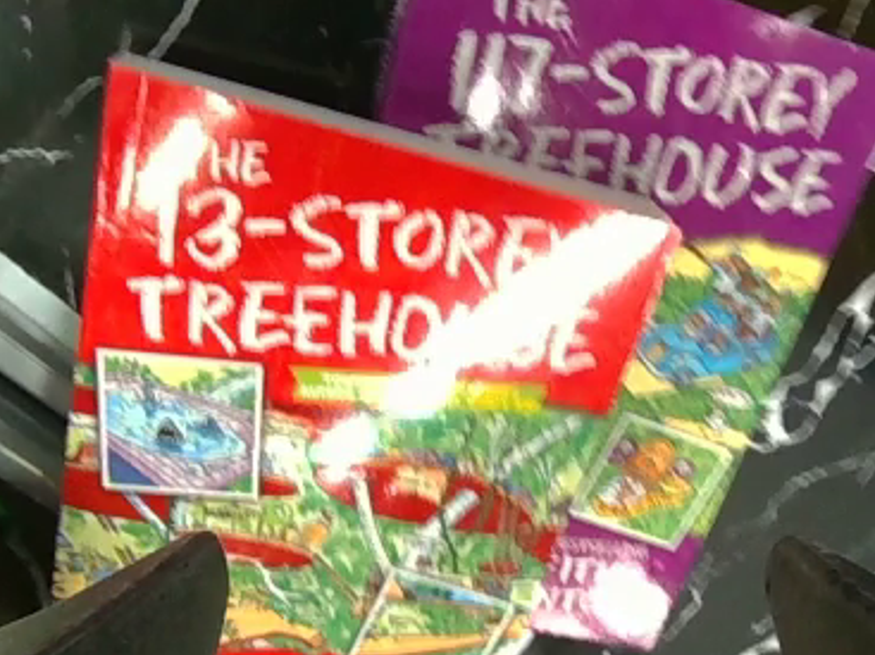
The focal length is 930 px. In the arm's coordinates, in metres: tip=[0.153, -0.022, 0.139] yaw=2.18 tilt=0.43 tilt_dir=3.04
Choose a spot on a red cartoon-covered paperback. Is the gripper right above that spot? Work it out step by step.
Red cartoon-covered paperback: pixel (361, 332)
Where the gripper would land: (400, 332)
Error right in the image: about -0.009 m
Error up in the image: about 0.000 m
Image right, in the arm's axes = (cos(yaw), sin(yaw)) = (cos(2.18), sin(2.18)) = (-0.572, 0.820)
Image up, in the arm's axes = (-sin(yaw), cos(yaw)) = (-0.820, -0.572)
Move = error right * image right + error up * image up = -0.009 * (-0.572, 0.820) + 0.000 * (-0.820, -0.572) = (0.005, -0.007) m
Goal = tip + move = (0.153, -0.022) + (0.005, -0.007) = (0.158, -0.029) m
Distance to move = sqrt(0.005^2 + (-0.007)^2) = 0.009 m
Lined up (within 0.02 m)? 0.009 < 0.02, so yes
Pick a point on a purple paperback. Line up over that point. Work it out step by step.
Purple paperback: pixel (551, 58)
Where the gripper would land: (400, 332)
Error right in the image: about 0.041 m
Error up in the image: about 0.058 m
Image right, in the arm's axes = (cos(yaw), sin(yaw)) = (cos(2.18), sin(2.18)) = (-0.572, 0.820)
Image up, in the arm's axes = (-sin(yaw), cos(yaw)) = (-0.820, -0.572)
Move = error right * image right + error up * image up = 0.041 * (-0.572, 0.820) + 0.058 * (-0.820, -0.572) = (-0.071, 0.000) m
Goal = tip + move = (0.153, -0.022) + (-0.071, 0.000) = (0.082, -0.022) m
Distance to move = sqrt((-0.071)^2 + 0.000^2) = 0.071 m
Lined up already (within 0.02 m)? 0.071 >= 0.02, so no
